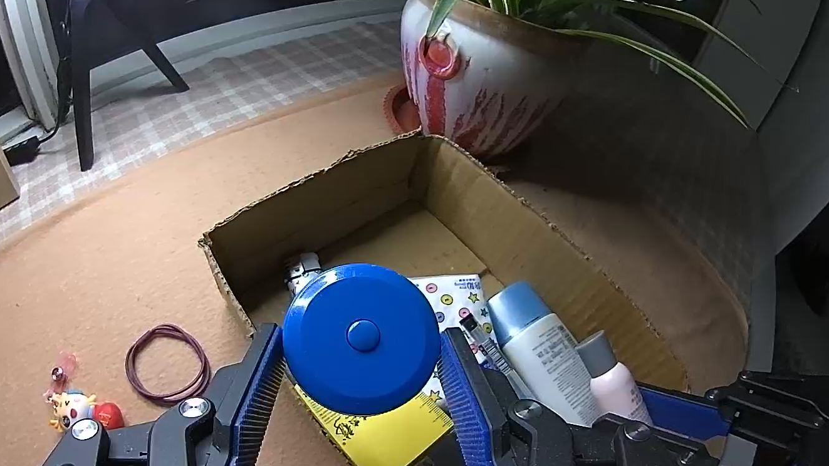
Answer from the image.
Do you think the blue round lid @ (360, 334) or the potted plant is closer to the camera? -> the blue round lid
